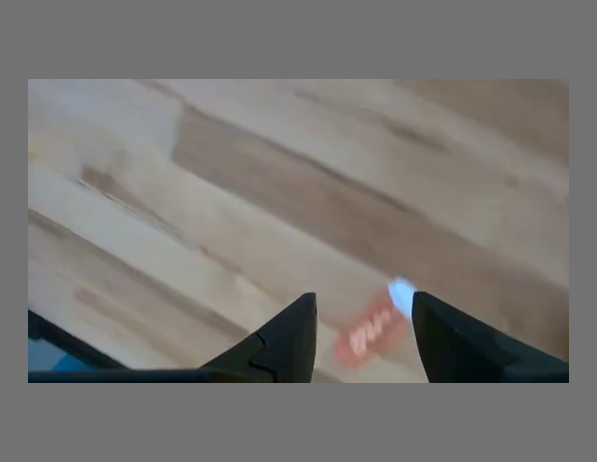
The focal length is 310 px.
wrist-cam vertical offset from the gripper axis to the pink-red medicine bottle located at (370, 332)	down by 6.9 cm
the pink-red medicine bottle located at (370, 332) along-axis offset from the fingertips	8.2 cm
